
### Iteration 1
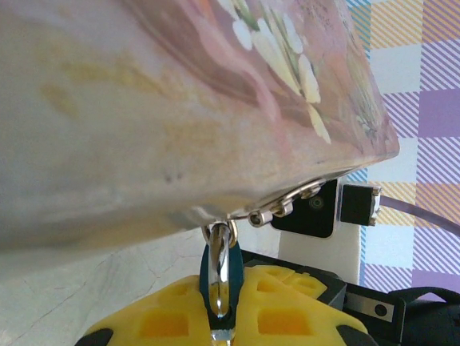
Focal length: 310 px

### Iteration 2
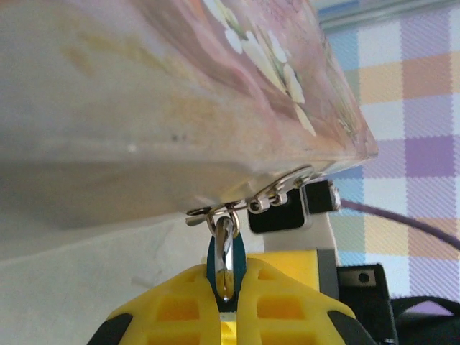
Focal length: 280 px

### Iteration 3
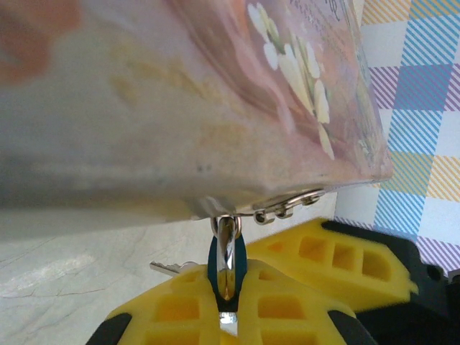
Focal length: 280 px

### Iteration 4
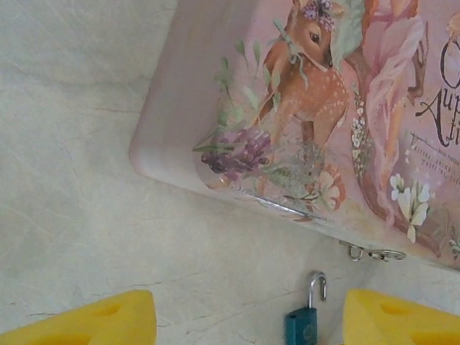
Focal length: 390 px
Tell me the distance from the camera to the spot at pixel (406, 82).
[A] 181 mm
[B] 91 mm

[A]

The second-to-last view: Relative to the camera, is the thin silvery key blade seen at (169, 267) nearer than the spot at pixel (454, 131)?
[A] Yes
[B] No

[A]

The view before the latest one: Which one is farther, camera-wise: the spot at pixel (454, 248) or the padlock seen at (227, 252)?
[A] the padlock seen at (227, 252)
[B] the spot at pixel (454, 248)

[B]

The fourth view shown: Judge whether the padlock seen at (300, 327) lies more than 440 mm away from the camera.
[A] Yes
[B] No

[B]

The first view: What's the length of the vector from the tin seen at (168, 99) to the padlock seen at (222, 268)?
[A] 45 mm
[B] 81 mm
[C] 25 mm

[A]

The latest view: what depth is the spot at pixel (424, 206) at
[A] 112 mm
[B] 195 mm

[B]

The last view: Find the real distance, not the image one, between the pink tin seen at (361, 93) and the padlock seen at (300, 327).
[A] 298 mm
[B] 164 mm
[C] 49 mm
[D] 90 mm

[B]

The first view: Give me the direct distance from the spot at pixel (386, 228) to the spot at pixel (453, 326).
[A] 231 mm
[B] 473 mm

[B]

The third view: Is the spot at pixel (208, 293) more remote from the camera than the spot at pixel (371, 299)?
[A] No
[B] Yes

[A]

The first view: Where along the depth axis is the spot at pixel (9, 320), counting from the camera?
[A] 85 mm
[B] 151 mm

[B]

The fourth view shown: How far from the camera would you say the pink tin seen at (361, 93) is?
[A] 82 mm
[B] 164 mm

[B]

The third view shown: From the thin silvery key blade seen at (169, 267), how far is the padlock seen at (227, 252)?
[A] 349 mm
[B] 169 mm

[B]

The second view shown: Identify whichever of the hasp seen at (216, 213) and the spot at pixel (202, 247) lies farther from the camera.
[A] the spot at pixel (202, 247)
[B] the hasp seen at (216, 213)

[A]

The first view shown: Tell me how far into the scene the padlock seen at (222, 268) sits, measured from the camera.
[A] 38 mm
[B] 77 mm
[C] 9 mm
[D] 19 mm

[B]

